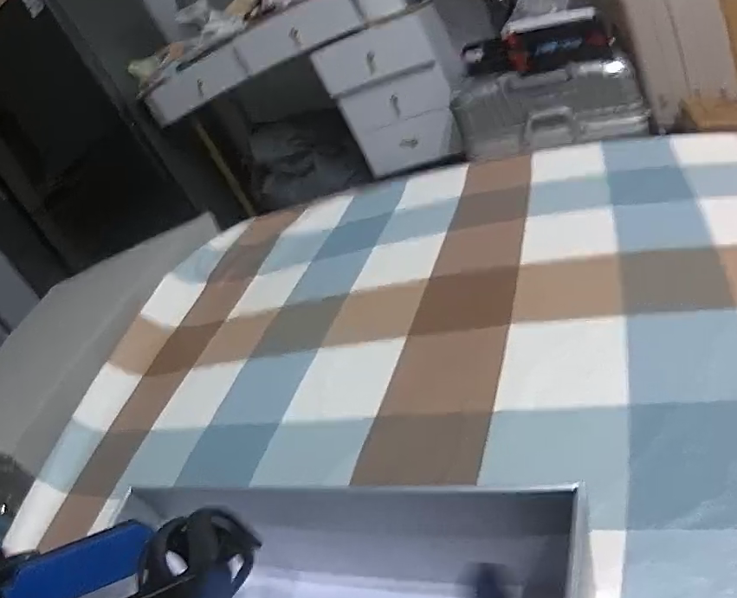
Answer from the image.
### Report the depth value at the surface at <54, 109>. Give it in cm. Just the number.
175.7

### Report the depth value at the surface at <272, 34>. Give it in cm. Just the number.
148.0

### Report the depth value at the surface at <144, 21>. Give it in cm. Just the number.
188.9

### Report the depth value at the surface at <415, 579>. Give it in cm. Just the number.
17.9

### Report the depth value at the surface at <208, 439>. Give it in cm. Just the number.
32.5

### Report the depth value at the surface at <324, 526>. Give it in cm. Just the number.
17.4

